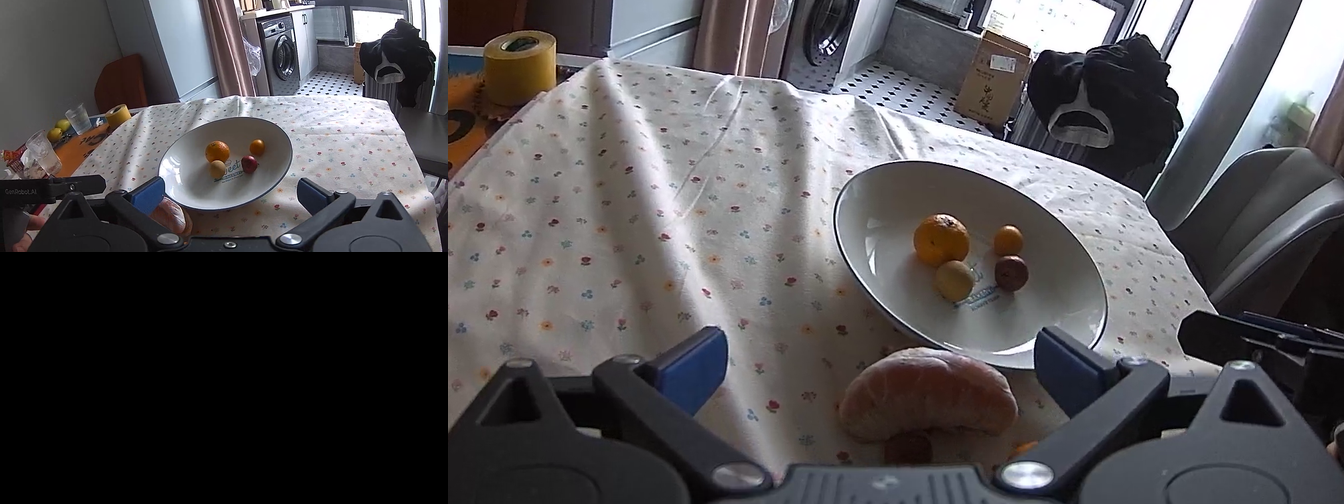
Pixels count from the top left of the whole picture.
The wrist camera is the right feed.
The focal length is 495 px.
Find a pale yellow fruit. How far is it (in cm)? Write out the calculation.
Location: (953, 280)
Edge pixels: (939, 267), (968, 295)
Span in the image = √((968 - 939)² + (295 - 267)²) = 40 px
Actual span ≈ 2.9 cm
Depth = focal length × actual span / span in the image = 495 × 2.9 / 40 = 35.9 cm
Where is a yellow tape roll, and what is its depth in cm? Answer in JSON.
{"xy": [519, 68], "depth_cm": 35.9}
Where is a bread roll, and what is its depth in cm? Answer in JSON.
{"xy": [927, 400], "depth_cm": 23.5}
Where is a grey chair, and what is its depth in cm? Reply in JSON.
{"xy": [1268, 215], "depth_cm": 94.8}
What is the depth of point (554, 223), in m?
0.28
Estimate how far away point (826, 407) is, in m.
0.25
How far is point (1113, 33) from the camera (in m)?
2.50
